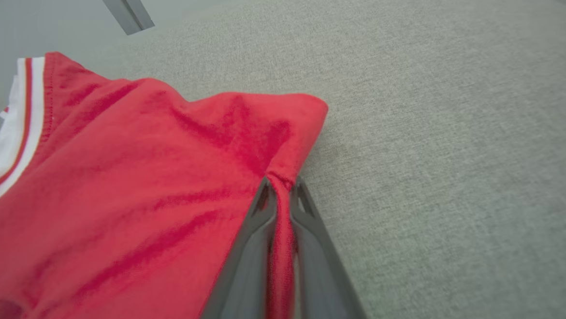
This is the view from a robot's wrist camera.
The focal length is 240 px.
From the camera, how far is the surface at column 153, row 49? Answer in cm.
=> 24.3
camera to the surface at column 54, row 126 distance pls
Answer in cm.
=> 13.6
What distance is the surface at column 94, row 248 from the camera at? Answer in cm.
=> 8.8
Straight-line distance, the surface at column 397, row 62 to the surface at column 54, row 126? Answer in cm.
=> 22.2
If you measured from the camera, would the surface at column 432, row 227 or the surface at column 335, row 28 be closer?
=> surface at column 432, row 227
